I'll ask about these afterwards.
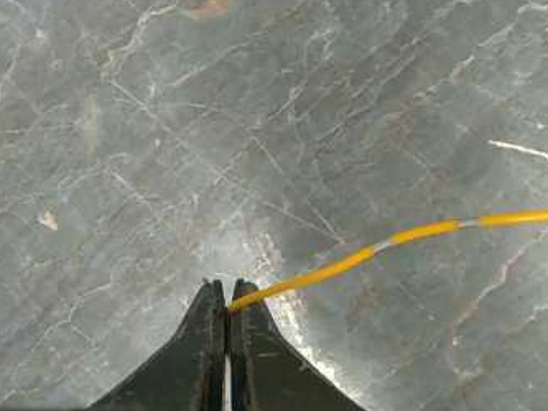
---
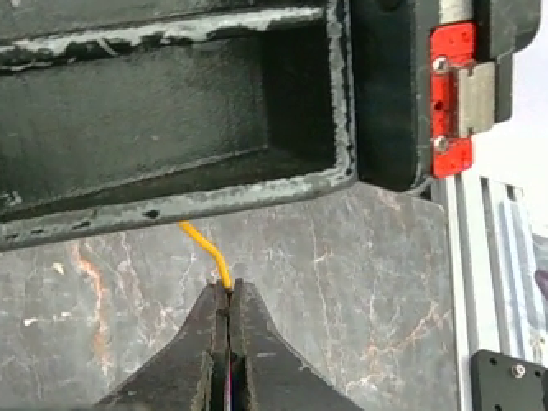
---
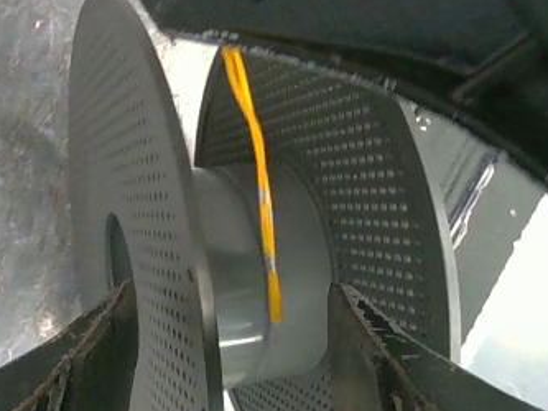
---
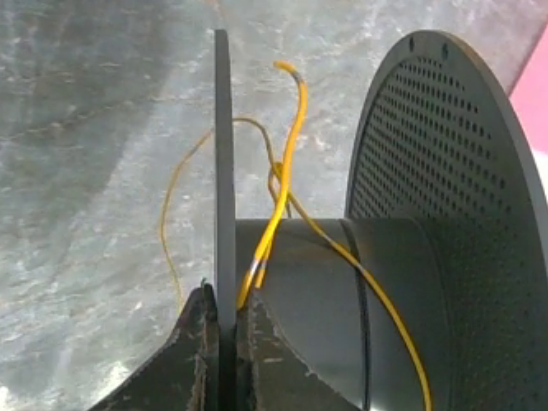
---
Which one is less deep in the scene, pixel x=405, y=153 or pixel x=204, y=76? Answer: Pixel x=405, y=153.
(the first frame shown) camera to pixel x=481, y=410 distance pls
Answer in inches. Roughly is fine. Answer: Approximately 11 inches.
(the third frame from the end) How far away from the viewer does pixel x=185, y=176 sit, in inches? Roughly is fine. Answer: Approximately 4 inches.
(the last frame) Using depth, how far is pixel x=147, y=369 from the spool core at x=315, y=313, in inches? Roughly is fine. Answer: Approximately 3 inches.
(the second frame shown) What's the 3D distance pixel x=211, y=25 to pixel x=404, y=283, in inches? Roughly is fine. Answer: Approximately 20 inches.
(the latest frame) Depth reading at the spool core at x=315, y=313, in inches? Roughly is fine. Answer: Approximately 7 inches.
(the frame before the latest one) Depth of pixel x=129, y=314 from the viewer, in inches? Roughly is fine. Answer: Approximately 5 inches.
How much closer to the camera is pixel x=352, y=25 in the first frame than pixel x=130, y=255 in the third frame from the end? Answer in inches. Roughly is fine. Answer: 8 inches.
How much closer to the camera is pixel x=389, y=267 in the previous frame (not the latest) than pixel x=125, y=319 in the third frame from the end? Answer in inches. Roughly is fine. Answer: 11 inches.
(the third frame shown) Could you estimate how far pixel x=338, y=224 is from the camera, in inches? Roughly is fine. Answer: Approximately 8 inches.
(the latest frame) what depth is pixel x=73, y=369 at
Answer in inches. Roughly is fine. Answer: Approximately 14 inches.
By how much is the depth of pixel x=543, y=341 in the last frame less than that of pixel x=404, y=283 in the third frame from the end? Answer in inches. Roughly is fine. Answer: 17 inches.
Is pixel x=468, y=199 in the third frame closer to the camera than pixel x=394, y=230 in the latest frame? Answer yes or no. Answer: No.
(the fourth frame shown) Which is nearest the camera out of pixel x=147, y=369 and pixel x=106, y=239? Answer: Pixel x=147, y=369.
